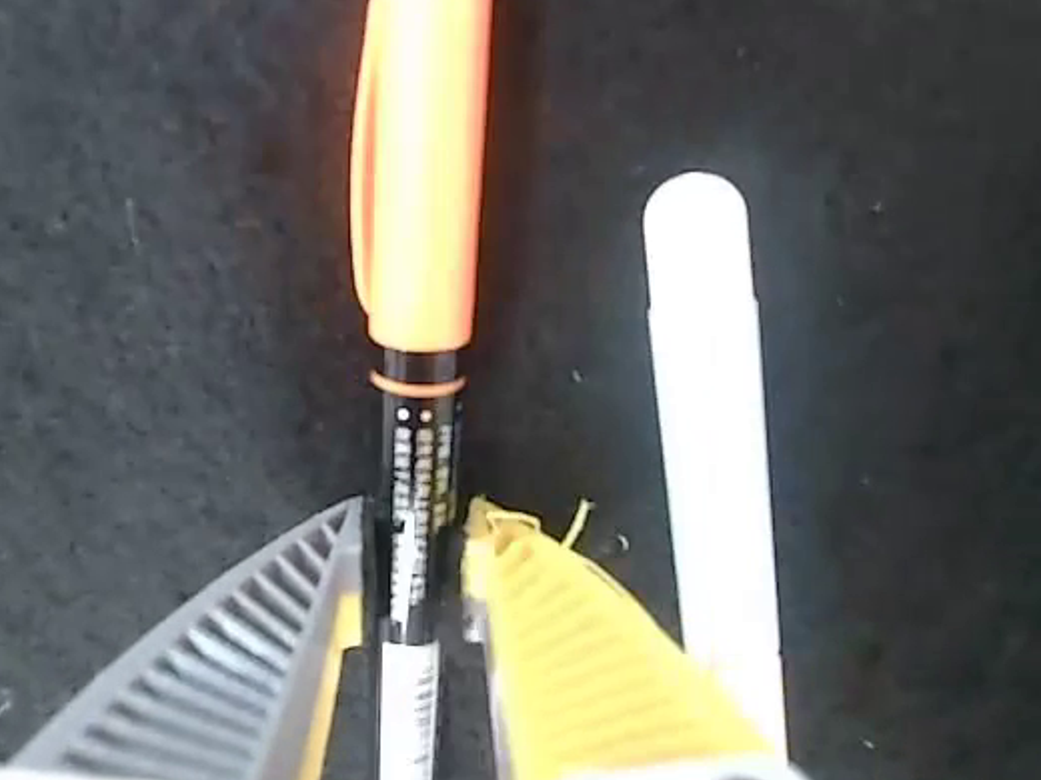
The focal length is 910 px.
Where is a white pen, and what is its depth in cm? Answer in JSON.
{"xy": [713, 397], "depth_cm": 13.0}
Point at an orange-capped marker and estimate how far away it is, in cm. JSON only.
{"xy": [419, 177], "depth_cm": 11.6}
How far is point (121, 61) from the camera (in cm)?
12.0
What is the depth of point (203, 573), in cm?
14.5
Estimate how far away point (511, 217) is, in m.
0.124
